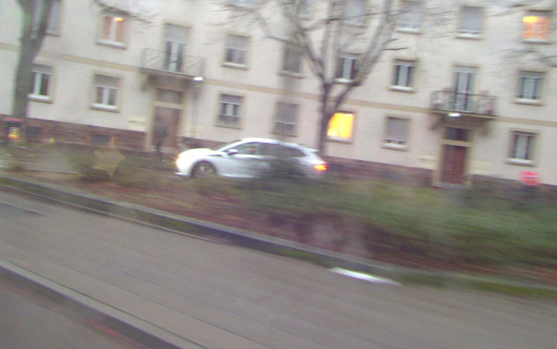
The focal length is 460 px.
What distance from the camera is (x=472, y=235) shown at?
5.38m

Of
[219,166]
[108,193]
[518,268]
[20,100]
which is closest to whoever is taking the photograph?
[518,268]

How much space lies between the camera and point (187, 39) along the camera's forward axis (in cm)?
2341

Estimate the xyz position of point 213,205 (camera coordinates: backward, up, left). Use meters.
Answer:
(-8.78, -0.55, 1.24)

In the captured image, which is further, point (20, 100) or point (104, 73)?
point (104, 73)

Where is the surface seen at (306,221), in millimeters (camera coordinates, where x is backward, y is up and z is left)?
(-6503, -635, -393)

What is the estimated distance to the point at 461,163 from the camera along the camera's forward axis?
2442cm

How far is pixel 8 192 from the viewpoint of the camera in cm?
862

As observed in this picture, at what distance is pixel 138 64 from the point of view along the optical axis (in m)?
22.7

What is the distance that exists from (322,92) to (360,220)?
1948cm

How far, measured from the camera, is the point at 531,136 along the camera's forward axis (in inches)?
931

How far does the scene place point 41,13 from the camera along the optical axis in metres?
17.7

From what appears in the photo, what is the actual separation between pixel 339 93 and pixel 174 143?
358 inches

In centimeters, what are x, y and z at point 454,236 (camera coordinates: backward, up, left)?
(-539, -70, -206)

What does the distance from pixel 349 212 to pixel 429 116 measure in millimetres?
20145

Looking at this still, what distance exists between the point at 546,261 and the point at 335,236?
259 cm

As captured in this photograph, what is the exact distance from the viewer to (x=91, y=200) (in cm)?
767

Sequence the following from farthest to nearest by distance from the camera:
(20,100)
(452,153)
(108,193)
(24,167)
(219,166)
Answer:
1. (452,153)
2. (20,100)
3. (219,166)
4. (24,167)
5. (108,193)

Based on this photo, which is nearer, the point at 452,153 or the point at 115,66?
the point at 115,66

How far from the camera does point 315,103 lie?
2450 cm

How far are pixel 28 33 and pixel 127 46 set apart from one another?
18.2ft

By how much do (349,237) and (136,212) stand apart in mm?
3497

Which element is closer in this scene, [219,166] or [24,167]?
[24,167]
